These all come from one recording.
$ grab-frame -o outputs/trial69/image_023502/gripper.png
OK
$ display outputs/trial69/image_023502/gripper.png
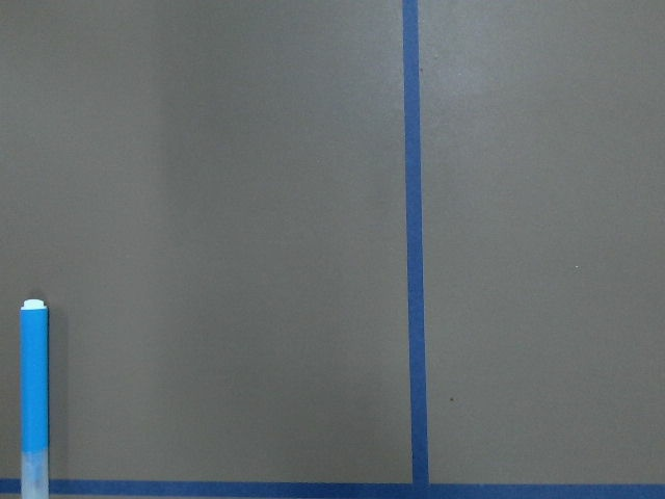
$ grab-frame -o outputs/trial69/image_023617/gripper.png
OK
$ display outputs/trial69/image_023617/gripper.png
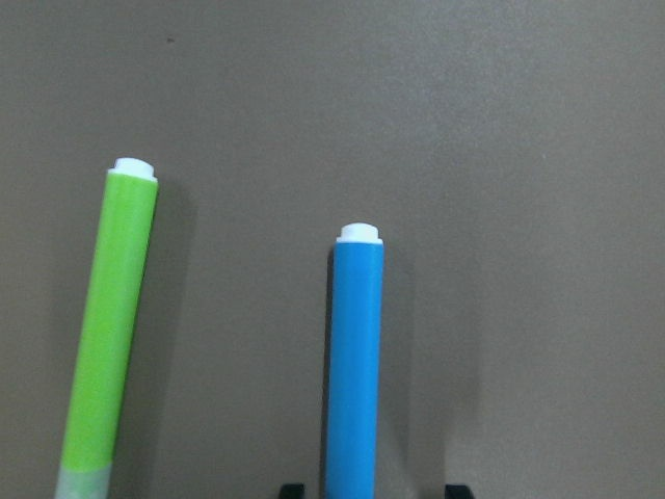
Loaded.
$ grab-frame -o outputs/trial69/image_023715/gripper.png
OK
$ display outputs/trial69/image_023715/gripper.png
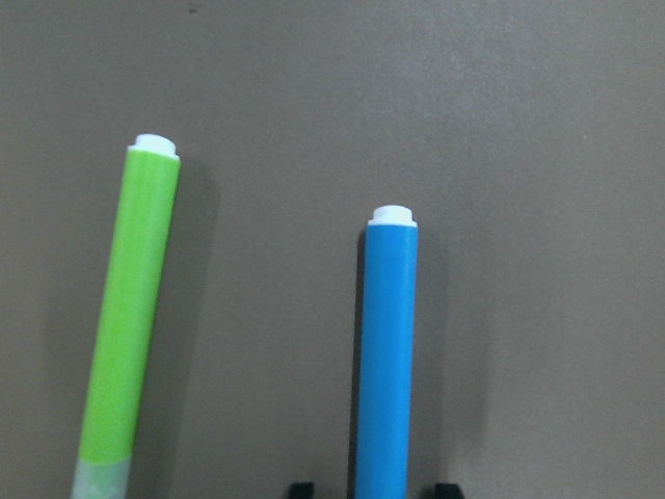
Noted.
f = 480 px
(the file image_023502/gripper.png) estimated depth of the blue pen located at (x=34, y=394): 315 mm
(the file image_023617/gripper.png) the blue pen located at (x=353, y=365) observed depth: 149 mm
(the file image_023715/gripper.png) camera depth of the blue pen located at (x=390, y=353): 142 mm
